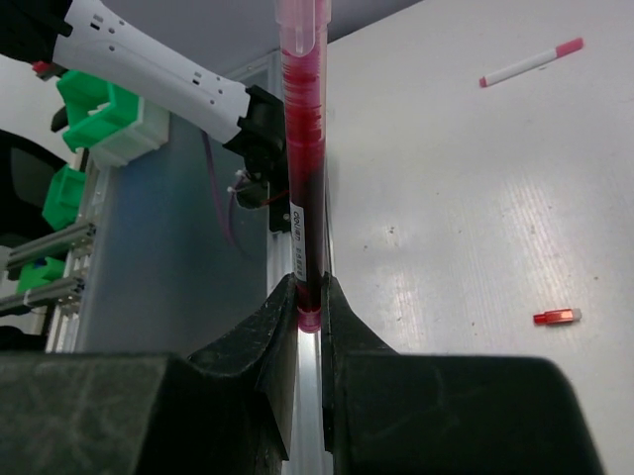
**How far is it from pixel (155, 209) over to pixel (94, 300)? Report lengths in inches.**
7.9in

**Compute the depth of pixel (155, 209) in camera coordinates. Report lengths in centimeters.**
73.7cm

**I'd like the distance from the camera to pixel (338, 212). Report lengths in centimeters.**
55.0cm

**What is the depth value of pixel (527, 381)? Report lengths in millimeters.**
32mm

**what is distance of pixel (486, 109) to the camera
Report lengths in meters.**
0.505m

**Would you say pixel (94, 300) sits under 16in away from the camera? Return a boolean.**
false

